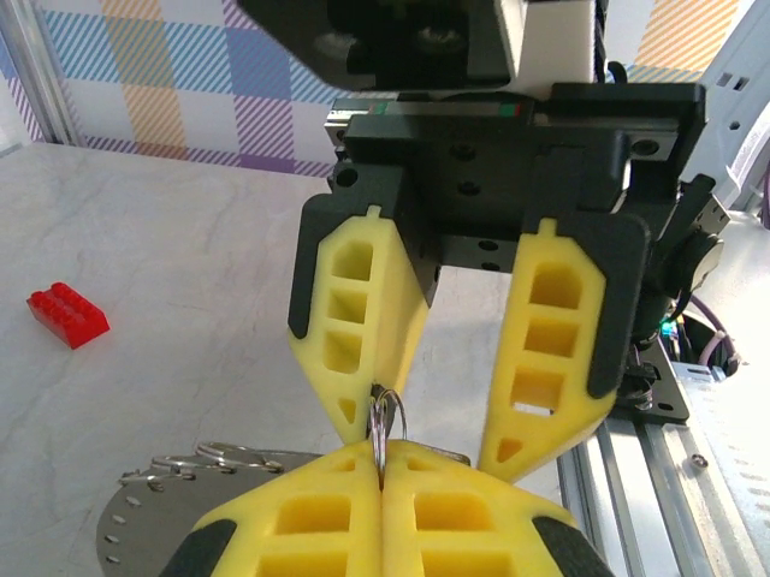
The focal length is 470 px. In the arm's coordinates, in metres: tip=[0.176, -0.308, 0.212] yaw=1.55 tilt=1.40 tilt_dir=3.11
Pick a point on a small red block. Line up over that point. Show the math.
Small red block: at (67, 315)
Where the gripper would land: below the image
Error right in the image ≈ -0.241 m
Error up in the image ≈ 0.238 m
Image right, in the arm's axes = (cos(yaw), sin(yaw)) = (cos(1.55), sin(1.55)) = (0.021, 1.000)
Image up, in the arm's axes = (-sin(yaw), cos(yaw)) = (-1.000, 0.021)
Move = error right * image right + error up * image up = -0.241 * (0.021, 1.000) + 0.238 * (-1.000, 0.021) = (-0.243, -0.236) m
Goal = tip + move = (0.176, -0.308) + (-0.243, -0.236) = (-0.067, -0.544) m
Length of the move = sqrt((-0.243)^2 + (-0.236)^2) = 0.339 m
Lined up already (within 0.02 m)? 0.339 >= 0.02, so no
